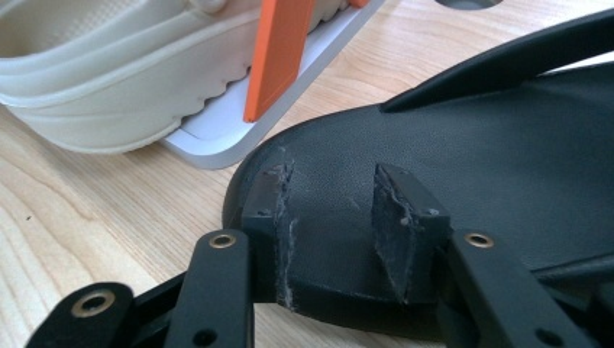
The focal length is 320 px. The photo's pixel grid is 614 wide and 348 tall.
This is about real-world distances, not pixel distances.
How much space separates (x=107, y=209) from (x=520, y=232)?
176 millimetres

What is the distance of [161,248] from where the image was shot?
14.3 centimetres

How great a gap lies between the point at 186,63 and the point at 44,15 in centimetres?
7.9

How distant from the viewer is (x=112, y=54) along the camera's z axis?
0.125 m

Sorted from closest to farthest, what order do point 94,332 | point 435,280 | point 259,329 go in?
point 94,332 < point 435,280 < point 259,329

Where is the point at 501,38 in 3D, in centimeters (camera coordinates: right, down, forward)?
(11.5, -8.0, 18.4)

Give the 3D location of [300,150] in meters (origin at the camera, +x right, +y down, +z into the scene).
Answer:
(-0.002, -0.010, 0.136)

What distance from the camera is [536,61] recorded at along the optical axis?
127 millimetres

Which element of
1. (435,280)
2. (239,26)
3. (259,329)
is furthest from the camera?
(239,26)

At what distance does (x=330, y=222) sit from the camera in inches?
3.89

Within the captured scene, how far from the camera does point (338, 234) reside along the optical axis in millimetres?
96

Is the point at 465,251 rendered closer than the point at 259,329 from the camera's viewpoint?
Yes

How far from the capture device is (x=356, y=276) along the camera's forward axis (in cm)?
8.7

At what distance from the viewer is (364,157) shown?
0.125 metres

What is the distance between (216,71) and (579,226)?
157mm

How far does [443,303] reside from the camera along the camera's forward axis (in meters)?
0.069

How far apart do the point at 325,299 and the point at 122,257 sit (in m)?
0.107

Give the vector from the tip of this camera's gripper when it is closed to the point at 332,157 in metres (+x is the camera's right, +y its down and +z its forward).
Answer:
(0.002, -0.013, 0.015)

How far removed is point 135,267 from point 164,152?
0.063 m

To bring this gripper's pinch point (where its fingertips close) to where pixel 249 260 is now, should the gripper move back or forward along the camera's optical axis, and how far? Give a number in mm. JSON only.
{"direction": "back", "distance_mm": 47}

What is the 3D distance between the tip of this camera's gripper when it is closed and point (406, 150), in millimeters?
37

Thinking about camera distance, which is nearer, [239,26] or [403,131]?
[403,131]

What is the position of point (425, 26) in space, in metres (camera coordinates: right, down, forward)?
(0.076, -0.093, 0.199)

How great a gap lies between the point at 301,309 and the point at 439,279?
38 mm

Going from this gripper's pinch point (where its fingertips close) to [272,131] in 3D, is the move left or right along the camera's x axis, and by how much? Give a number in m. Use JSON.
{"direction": "left", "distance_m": 0.027}

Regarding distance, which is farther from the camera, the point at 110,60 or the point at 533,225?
the point at 110,60

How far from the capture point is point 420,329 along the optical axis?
0.083m
